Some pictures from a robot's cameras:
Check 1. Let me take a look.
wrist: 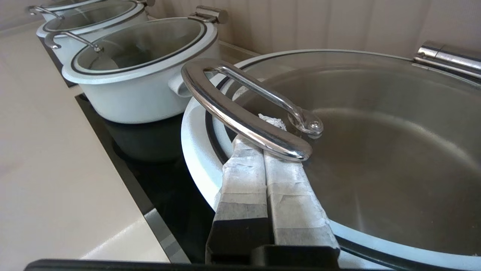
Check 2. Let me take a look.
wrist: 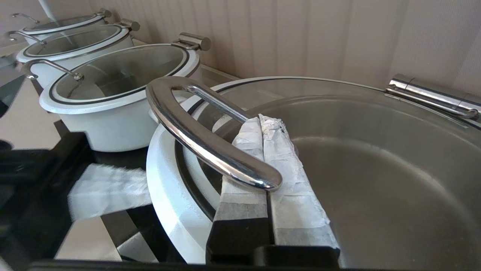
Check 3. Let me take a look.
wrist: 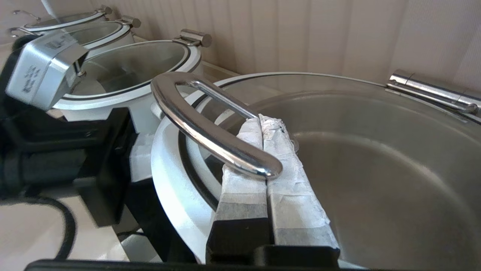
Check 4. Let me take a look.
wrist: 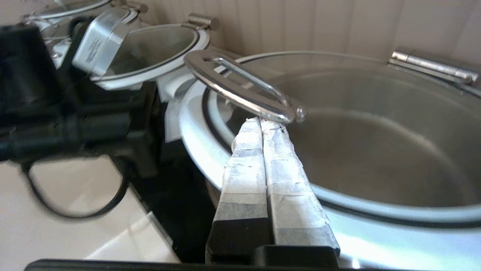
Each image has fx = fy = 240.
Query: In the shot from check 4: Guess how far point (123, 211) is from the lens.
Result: The depth is 37.0cm.
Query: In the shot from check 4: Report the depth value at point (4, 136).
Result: 20.4cm from the camera.
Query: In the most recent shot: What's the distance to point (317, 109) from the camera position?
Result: Its depth is about 39.1cm.
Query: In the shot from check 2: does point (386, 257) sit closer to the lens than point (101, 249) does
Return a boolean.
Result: true
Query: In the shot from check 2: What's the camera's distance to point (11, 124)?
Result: Estimated at 64.0cm.
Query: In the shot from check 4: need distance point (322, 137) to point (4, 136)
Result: I'd say 36.4cm.
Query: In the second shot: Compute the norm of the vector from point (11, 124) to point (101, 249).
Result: Just about 55.8cm.
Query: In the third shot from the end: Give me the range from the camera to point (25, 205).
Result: About 15.3cm.
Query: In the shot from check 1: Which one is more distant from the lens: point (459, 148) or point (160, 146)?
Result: Point (160, 146) is deeper.
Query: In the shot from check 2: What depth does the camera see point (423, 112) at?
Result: Maybe 30.0cm.
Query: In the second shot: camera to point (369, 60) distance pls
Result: I'd estimate 37.4cm.
